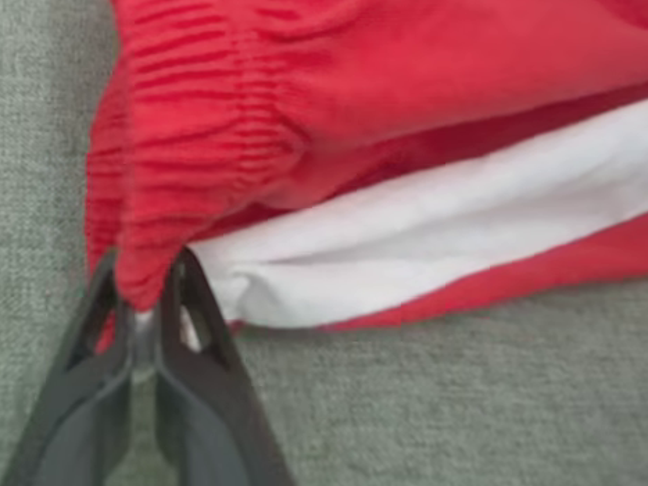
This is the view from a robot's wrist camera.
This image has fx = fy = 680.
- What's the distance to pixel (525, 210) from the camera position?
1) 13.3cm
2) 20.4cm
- 1)
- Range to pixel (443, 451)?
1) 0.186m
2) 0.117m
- 2)
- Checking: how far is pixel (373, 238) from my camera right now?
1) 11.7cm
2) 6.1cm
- 1)
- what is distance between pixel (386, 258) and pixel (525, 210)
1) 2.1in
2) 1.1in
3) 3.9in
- 2)
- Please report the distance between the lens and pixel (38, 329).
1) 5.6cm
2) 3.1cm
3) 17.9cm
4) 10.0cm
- 4)
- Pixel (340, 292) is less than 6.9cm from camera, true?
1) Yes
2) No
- 2)
